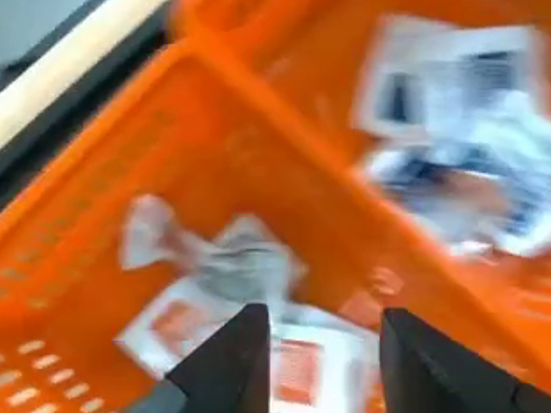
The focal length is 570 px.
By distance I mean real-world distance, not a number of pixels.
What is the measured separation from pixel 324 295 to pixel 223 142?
61 mm

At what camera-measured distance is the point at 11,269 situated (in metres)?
0.153

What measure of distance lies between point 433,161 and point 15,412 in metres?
0.147

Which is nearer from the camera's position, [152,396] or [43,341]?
[152,396]

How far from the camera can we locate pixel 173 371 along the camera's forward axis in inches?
2.97

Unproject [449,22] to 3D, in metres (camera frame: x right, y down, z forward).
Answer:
(0.063, -0.066, 0.209)

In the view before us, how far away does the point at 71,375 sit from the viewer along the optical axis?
17.7 cm

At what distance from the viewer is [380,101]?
199mm

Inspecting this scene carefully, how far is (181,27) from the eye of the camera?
0.150m

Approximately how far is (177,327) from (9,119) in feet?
0.271

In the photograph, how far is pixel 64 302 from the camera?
18.7 cm

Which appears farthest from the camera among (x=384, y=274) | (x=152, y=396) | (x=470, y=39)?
(x=470, y=39)

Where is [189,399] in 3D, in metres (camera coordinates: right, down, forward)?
(-0.010, 0.023, 0.067)

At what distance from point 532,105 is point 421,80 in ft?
0.129

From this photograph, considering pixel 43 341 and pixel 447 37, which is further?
pixel 447 37

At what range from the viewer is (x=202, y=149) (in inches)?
7.43

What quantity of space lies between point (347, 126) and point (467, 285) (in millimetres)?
80

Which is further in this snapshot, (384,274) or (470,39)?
(470,39)

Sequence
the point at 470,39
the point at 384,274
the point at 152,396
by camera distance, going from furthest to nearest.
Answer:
the point at 470,39, the point at 384,274, the point at 152,396

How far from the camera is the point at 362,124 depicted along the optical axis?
198 millimetres

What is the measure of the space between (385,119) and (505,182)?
46mm

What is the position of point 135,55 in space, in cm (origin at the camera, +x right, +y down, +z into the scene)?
(-4.4, -4.7, 18.3)

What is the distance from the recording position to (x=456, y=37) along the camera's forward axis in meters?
0.201
